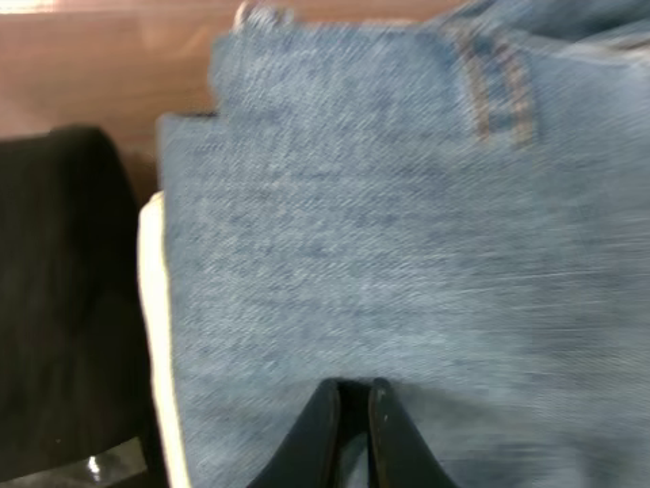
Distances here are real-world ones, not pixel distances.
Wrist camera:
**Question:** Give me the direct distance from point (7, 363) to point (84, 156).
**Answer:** approx 3.0 inches

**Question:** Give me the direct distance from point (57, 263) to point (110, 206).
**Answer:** approx 1.2 inches

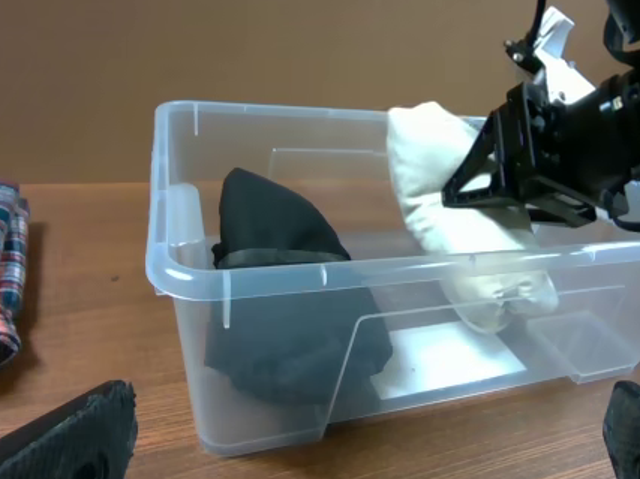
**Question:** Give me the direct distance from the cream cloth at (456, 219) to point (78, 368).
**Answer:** approx 10.8 inches

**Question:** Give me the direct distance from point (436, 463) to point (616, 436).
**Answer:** approx 9.0 inches

